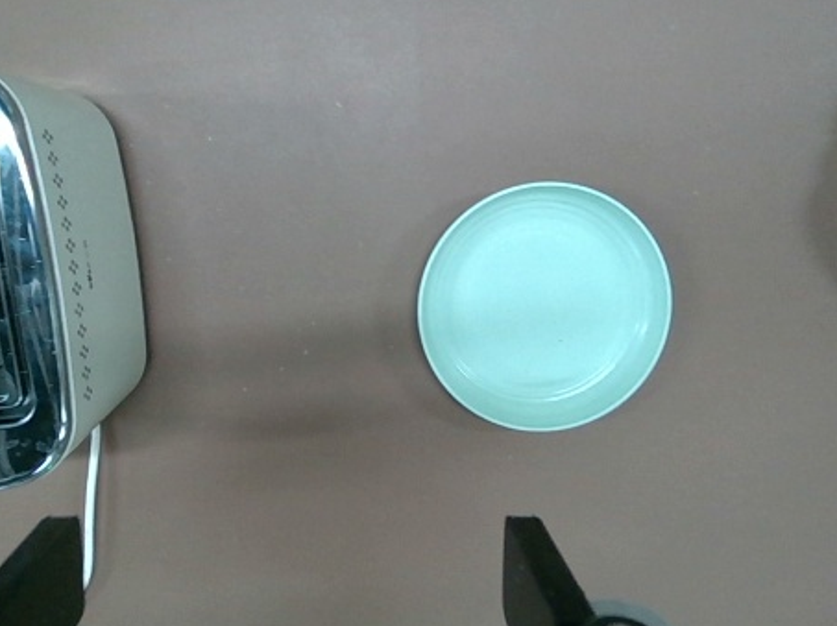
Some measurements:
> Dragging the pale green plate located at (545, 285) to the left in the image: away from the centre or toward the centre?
toward the centre
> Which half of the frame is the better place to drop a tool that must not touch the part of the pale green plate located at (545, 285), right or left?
left
